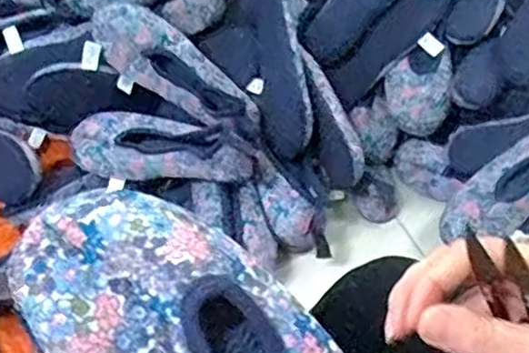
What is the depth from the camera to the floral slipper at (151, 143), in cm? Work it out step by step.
Opposite edges: (71, 146), (252, 149)
Real size across the view ≈ 25.4 cm
Size in the image = √((252 − 71)² + (149 − 146)²) = 181 px
Focal length ≈ 690 px
Depth = focal length × real size / size in the image = 690 × 25.4 / 181 = 96.8 cm
